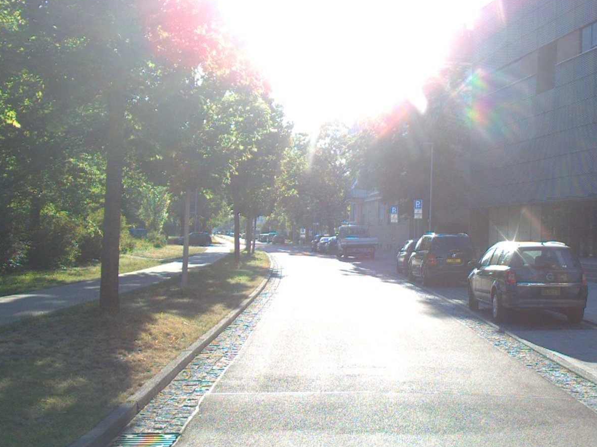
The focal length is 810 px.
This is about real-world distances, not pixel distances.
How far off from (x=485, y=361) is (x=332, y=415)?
388 centimetres

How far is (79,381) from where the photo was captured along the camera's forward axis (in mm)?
8249

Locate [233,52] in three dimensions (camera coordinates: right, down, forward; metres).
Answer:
(-1.04, -2.63, 13.36)

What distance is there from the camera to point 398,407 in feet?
24.5

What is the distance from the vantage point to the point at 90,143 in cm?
2353

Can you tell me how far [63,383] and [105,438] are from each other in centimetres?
203

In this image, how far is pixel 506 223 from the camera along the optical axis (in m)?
48.0

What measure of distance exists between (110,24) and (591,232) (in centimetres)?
3332

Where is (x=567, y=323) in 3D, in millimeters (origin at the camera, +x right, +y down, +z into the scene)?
(5085, 1812, 14984)

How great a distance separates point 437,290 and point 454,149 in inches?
1491

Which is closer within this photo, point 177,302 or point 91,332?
point 91,332

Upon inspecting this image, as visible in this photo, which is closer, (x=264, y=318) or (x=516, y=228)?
(x=264, y=318)

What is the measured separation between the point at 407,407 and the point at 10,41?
7253mm

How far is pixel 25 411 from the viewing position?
22.9 ft

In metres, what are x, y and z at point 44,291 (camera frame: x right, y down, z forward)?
(-5.64, 1.44, 18.69)

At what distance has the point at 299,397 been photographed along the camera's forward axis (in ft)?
26.3

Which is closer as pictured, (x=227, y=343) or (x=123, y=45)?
(x=123, y=45)

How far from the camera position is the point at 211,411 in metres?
7.52

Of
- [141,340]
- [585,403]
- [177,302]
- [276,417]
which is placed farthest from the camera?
[177,302]

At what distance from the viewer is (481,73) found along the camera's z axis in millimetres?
50684

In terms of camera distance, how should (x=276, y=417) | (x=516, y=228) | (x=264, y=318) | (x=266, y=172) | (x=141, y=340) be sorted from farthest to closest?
(x=516, y=228) > (x=266, y=172) > (x=264, y=318) > (x=141, y=340) > (x=276, y=417)

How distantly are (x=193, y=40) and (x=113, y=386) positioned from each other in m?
5.58

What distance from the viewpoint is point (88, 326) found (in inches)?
441
